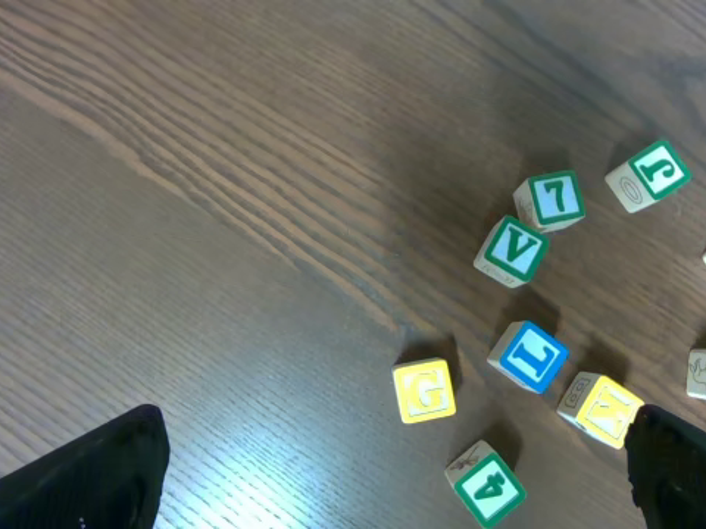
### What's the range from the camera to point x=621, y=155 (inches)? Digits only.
12.0

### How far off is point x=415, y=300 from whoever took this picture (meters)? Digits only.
0.297

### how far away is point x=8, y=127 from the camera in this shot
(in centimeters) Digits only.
32.7

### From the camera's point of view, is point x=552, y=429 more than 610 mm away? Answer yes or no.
no

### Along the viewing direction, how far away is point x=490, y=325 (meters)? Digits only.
0.292

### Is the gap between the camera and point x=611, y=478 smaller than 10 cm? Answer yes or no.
no

